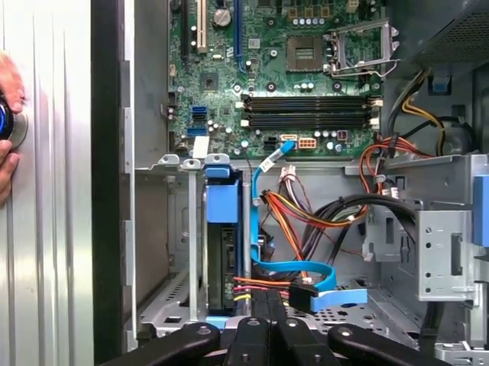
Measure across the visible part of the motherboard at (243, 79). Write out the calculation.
Physical span ≈ 24.5 cm
Edges: (170, 79), (380, 79)
Apparent span = 380 − 170 = 210 px
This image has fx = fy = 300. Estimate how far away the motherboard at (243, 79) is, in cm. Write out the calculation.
Distance = focal length × physical span / apparent span = 300 × 24.5 / 210 = 35.0 cm
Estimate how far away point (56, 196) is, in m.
0.38
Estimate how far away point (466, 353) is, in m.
0.20
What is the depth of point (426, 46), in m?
0.27
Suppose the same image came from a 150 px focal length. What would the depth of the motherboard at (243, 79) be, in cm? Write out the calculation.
Distance = focal length × physical span / apparent span = 150 × 24.5 / 210 = 17.5 cm
